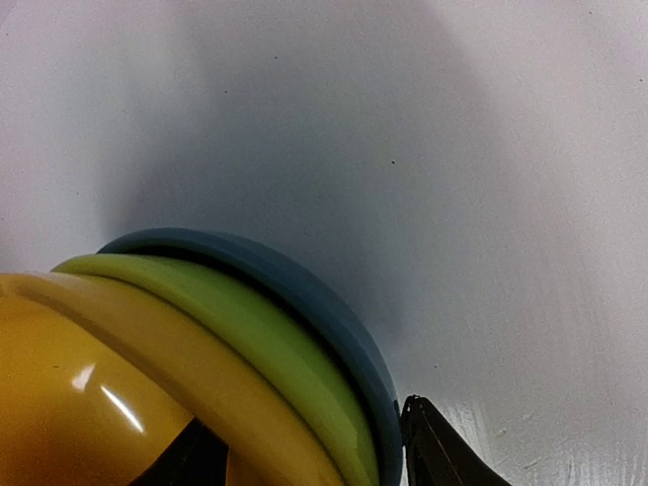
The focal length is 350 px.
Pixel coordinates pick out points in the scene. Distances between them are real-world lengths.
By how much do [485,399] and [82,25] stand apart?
0.254 metres

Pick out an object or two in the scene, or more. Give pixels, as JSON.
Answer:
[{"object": "yellow bowl", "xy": [91, 405]}]

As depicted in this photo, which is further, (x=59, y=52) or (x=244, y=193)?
(x=59, y=52)

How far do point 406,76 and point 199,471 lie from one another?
12.1 centimetres

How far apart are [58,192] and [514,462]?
0.247 meters

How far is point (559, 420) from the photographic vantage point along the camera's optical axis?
0.307 ft

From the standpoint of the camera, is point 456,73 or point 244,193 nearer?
point 456,73

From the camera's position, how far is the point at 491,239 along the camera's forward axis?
95mm

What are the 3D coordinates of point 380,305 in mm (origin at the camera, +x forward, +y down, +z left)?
(108, 19, -20)

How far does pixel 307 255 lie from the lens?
112 millimetres

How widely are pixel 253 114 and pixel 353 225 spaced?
0.050 meters

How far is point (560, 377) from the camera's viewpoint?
0.092 metres

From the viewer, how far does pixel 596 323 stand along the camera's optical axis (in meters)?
0.087

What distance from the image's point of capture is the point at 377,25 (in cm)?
9.5

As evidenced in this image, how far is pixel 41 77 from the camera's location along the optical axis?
14.9cm

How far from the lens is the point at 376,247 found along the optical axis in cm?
10.5

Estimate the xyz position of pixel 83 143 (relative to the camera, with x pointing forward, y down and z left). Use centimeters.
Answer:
(13.9, -4.9, 11.4)

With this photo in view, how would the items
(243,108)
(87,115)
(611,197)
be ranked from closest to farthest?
(611,197)
(243,108)
(87,115)
